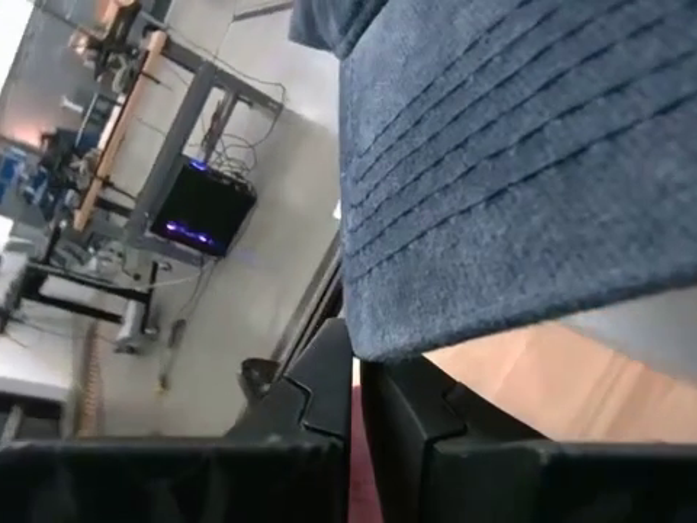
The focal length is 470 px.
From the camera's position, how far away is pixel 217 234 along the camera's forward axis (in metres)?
2.805

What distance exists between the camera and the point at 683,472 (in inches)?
1.45

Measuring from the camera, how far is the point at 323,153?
7.790ft

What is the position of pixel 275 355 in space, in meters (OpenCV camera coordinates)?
(-0.331, 0.419, 2.081)

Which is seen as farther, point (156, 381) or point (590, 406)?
point (156, 381)

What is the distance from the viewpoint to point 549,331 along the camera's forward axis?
31.4 centimetres

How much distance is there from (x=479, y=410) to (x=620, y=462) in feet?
0.103

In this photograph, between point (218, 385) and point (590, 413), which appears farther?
point (218, 385)

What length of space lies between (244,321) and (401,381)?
2406mm

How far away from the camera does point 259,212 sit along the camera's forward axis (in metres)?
2.726

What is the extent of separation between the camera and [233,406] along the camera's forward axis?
2206 millimetres

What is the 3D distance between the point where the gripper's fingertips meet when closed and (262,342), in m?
2.165

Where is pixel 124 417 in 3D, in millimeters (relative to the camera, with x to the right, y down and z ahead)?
(-1630, 1135, 3266)

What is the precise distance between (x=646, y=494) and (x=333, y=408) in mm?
38

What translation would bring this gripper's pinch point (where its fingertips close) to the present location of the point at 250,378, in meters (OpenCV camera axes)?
(-0.114, 0.114, 0.422)

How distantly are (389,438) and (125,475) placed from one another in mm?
48

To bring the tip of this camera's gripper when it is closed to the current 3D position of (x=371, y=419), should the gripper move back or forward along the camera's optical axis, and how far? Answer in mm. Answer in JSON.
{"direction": "back", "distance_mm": 26}

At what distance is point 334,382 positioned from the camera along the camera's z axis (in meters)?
0.074

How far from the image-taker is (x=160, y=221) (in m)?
2.658

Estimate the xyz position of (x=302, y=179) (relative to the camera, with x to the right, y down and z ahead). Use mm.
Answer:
(-243, -427, 2451)

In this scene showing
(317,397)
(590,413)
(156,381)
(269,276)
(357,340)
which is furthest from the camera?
(156,381)

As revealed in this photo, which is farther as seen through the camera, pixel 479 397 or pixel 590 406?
pixel 590 406

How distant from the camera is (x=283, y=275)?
226.1cm

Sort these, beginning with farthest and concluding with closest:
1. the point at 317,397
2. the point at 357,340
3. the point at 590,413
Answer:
1. the point at 590,413
2. the point at 357,340
3. the point at 317,397

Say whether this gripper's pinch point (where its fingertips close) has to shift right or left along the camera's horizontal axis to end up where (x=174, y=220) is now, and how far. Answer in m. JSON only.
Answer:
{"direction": "left", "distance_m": 1.019}

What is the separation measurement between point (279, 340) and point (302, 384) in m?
2.076
